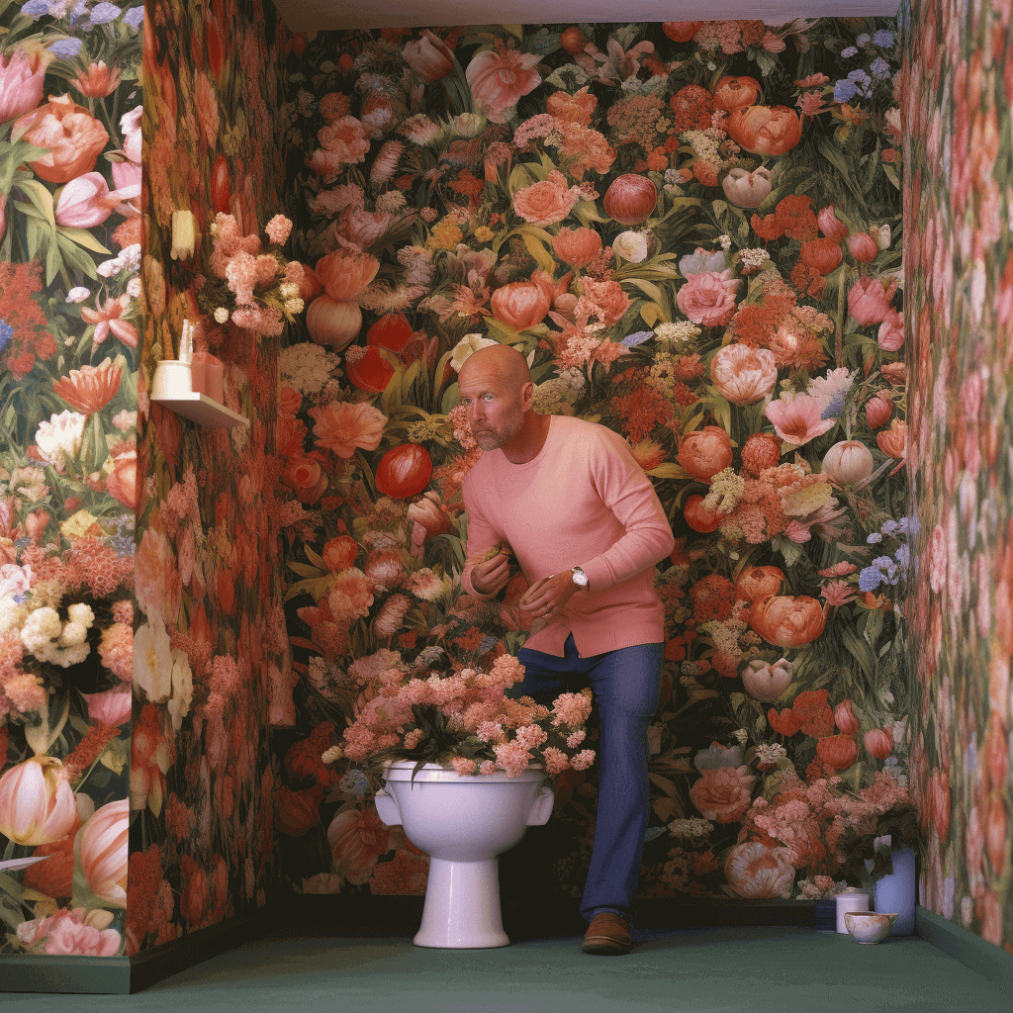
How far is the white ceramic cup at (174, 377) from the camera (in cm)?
250.8
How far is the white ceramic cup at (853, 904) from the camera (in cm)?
315.2
